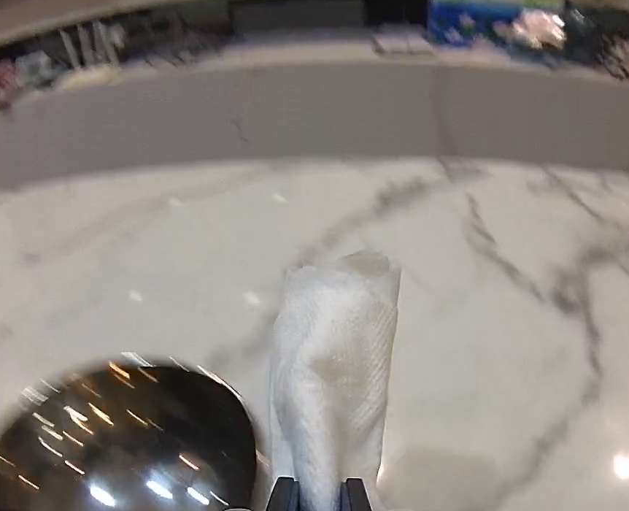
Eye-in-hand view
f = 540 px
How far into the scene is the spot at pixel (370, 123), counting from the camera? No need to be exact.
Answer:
~56 in
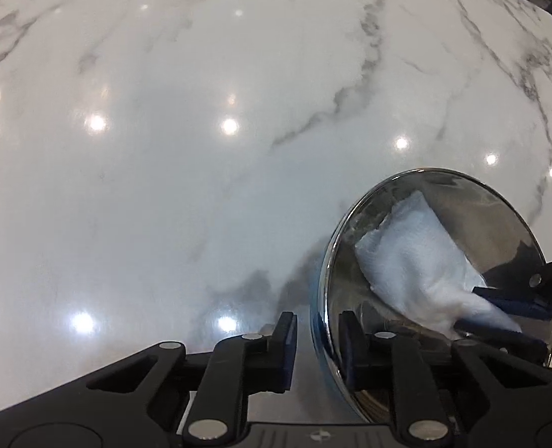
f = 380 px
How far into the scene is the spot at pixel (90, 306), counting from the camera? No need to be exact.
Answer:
~7 in
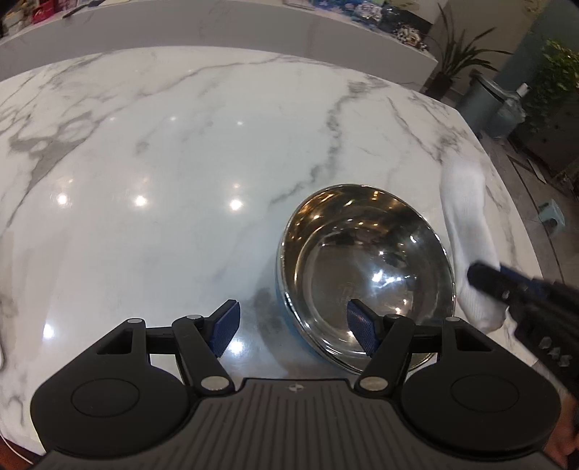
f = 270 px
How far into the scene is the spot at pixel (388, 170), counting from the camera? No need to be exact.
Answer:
~12 in
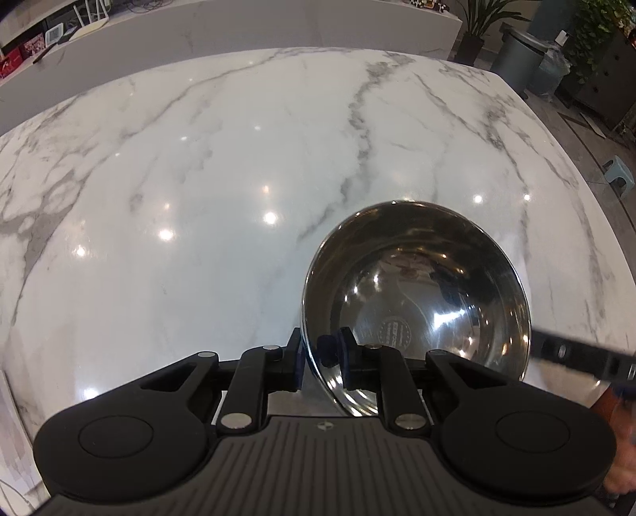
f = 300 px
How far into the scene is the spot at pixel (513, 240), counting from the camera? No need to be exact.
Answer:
~10 in
